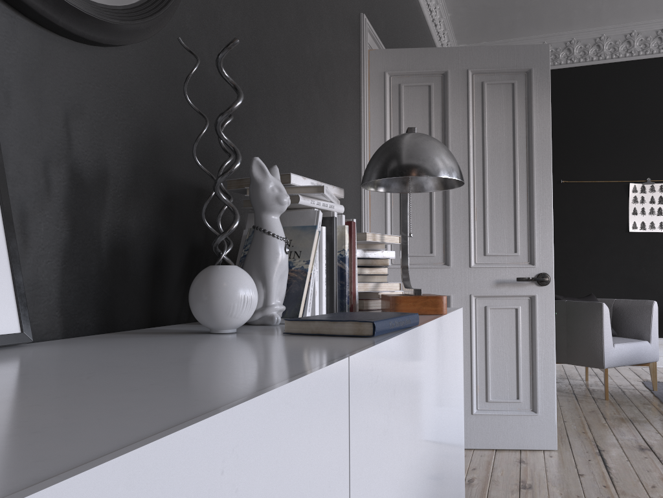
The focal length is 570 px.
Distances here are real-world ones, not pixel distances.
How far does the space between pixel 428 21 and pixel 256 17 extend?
13.5 feet

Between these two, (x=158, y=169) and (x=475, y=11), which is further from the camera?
(x=475, y=11)

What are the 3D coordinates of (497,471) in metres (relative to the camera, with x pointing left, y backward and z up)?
(-0.86, -2.96, -1.09)

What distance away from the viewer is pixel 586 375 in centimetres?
559

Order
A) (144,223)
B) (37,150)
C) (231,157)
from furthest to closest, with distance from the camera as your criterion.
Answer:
(144,223), (231,157), (37,150)

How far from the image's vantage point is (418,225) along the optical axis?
11.2 feet

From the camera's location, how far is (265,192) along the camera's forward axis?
4.39 ft

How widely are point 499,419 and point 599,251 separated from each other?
4125 millimetres

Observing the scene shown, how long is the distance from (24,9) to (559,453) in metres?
3.28

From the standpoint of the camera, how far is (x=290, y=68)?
2307 mm

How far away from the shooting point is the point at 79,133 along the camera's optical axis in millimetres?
1206

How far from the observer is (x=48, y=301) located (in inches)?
44.0

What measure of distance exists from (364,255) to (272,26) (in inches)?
36.5

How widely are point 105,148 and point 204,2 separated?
670 mm

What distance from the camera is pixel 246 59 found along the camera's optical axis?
194 centimetres

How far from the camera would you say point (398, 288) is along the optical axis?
209 cm

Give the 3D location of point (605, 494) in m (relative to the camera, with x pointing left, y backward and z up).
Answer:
(-1.26, -2.64, -1.07)

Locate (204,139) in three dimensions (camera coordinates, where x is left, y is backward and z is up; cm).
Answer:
(37, -168, 35)

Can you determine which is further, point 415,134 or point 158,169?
point 415,134

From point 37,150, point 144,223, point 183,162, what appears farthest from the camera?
point 183,162

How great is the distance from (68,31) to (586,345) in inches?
184

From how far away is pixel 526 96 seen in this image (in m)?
3.41

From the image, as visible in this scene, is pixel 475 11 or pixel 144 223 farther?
pixel 475 11
